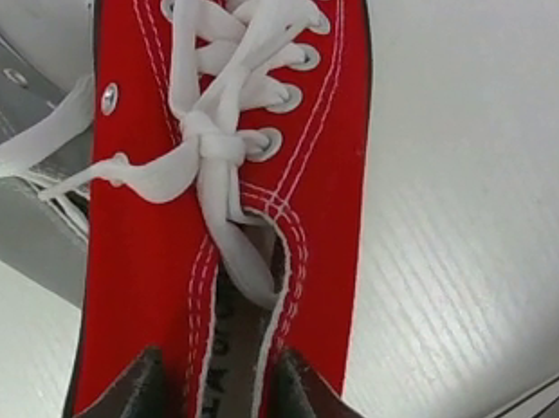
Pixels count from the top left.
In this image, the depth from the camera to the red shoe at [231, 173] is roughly 15.2 centimetres.
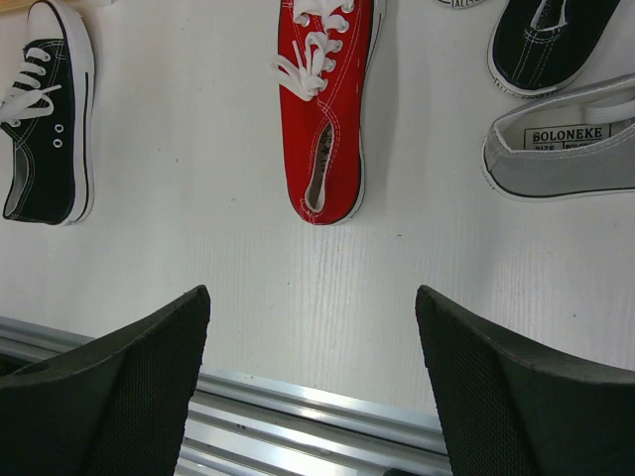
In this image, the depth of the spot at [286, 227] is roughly 35.7 centimetres.
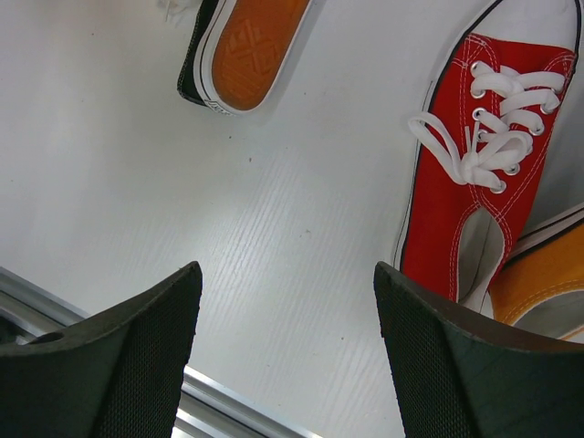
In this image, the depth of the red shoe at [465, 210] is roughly 25.5 centimetres.
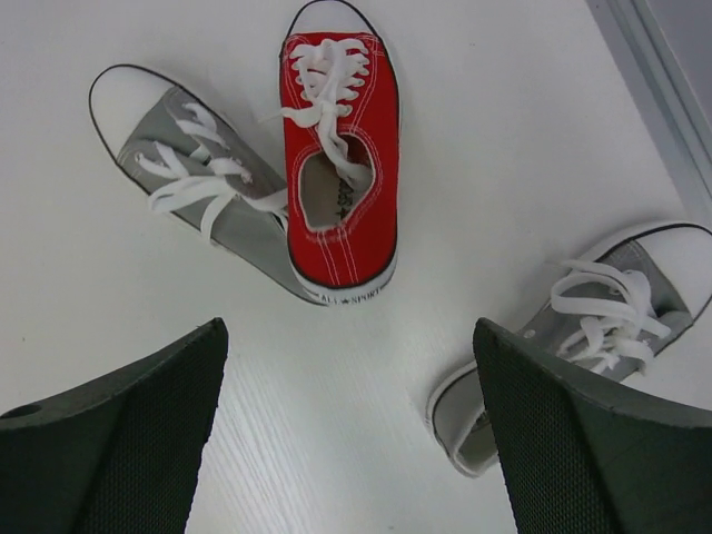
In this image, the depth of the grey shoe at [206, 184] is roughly 28.1 centimetres.
